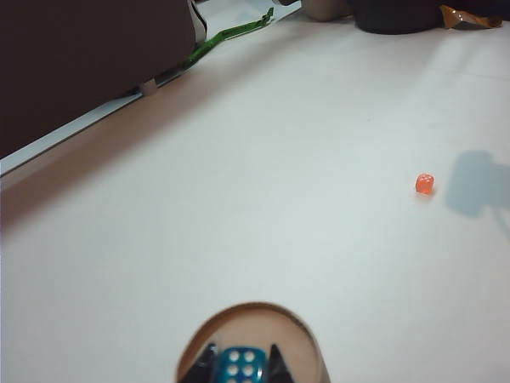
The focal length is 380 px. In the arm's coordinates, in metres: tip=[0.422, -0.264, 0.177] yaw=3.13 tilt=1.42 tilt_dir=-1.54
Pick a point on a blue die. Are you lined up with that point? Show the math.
Blue die: at (242, 363)
Spot straight below the gripper: (244, 365)
Error right in the picture ≈ -0.001 m
Error up in the picture ≈ 0.000 m
Picture right, in the arm's axes = (cos(yaw), sin(yaw)) = (cos(3.13), sin(3.13)) = (-1.000, 0.012)
Picture up, in the arm's axes = (-sin(yaw), cos(yaw)) = (-0.012, -1.000)
Move = error right · picture right + error up · picture up = -0.001 · (-1.000, 0.012) + 0.000 · (-0.012, -1.000) = (0.001, 0.000) m
Target = tip + move = (0.422, -0.264) + (0.001, 0.000) = (0.423, -0.264) m
Length of the move = √(0.001² + 0.000²) = 0.001 m
Lined up (within 0.02 m)? 0.001 < 0.02, so yes
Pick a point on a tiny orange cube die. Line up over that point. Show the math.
Tiny orange cube die: at (426, 180)
Spot straight below the gripper: (244, 365)
Error right in the picture ≈ 0.104 m
Error up in the picture ≈ 0.213 m
Picture right, in the arm's axes = (cos(yaw), sin(yaw)) = (cos(3.13), sin(3.13)) = (-1.000, 0.012)
Picture up, in the arm's axes = (-sin(yaw), cos(yaw)) = (-0.012, -1.000)
Move = error right · picture right + error up · picture up = 0.104 · (-1.000, 0.012) + 0.213 · (-0.012, -1.000) = (-0.107, -0.212) m
Target = tip + move = (0.422, -0.264) + (-0.107, -0.212) = (0.315, -0.476) m
Length of the move = √((-0.107)² + (-0.212)²) = 0.237 m
Lined up already (within 0.02 m)? 0.237 ≥ 0.02, so no
